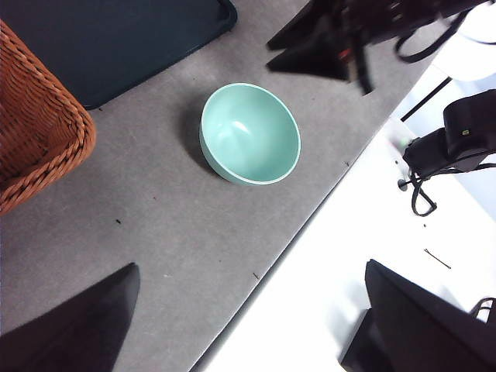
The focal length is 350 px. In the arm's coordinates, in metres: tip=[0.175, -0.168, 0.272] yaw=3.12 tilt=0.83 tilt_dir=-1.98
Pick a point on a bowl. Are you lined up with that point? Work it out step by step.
Bowl: at (249, 132)
Spot straight below the gripper: (157, 312)
Offset right in the image ~ 0.092 m
Offset up in the image ~ 0.215 m
Image right, in the arm's axes = (cos(yaw), sin(yaw)) = (cos(3.12), sin(3.12)) = (-1.000, 0.022)
Image up, in the arm's axes = (-sin(yaw), cos(yaw)) = (-0.022, -1.000)
Move = offset right * image right + offset up * image up = 0.092 * (-1.000, 0.022) + 0.215 * (-0.022, -1.000) = (-0.097, -0.213) m
New position = tip + move = (0.175, -0.168) + (-0.097, -0.213) = (0.078, -0.381) m
Distance to move = sqrt((-0.097)**2 + (-0.213)**2) = 0.234 m
Lined up (within 0.02 m)? 0.234 >= 0.02, so no
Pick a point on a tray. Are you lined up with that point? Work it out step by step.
Tray: at (117, 39)
Spot straight below the gripper: (157, 312)
Offset right in the image ~ -0.075 m
Offset up in the image ~ 0.291 m
Image right, in the arm's axes = (cos(yaw), sin(yaw)) = (cos(3.12), sin(3.12)) = (-1.000, 0.022)
Image up, in the arm's axes = (-sin(yaw), cos(yaw)) = (-0.022, -1.000)
Move = offset right * image right + offset up * image up = -0.075 * (-1.000, 0.022) + 0.291 * (-0.022, -1.000) = (0.069, -0.293) m
New position = tip + move = (0.175, -0.168) + (0.069, -0.293) = (0.244, -0.461) m
Distance to move = sqrt(0.069**2 + (-0.293)**2) = 0.301 m
Lined up (within 0.02 m)? 0.301 >= 0.02, so no
